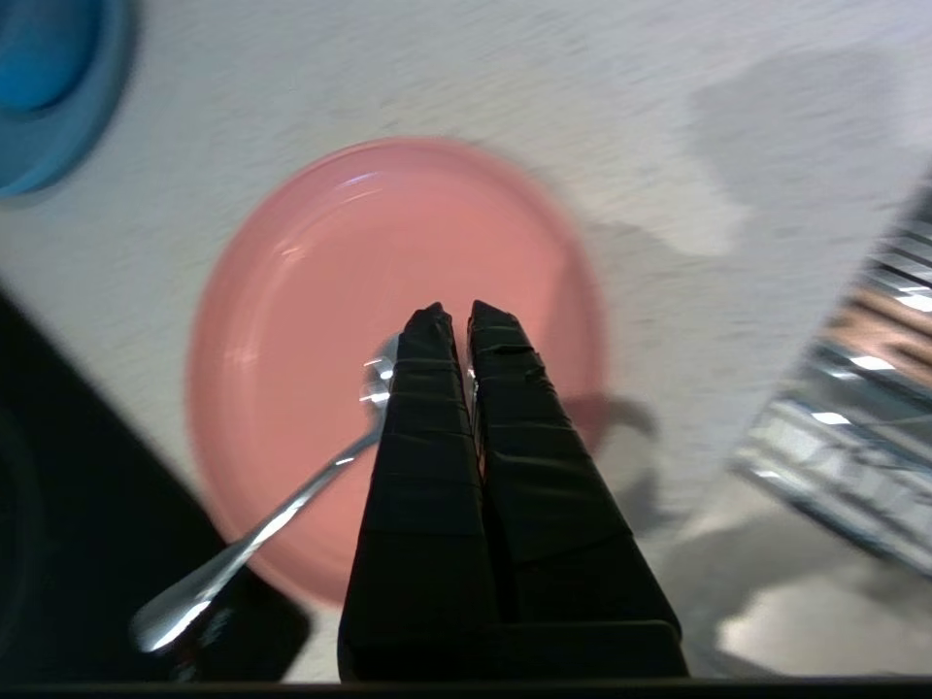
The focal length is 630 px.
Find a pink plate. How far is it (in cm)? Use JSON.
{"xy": [321, 290], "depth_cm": 31.0}
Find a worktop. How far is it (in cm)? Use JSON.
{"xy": [649, 58], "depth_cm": 26.4}
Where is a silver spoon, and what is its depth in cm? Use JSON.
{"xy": [262, 528], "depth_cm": 29.6}
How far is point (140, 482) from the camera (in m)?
0.346
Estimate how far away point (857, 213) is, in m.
0.223
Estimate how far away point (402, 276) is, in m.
0.292
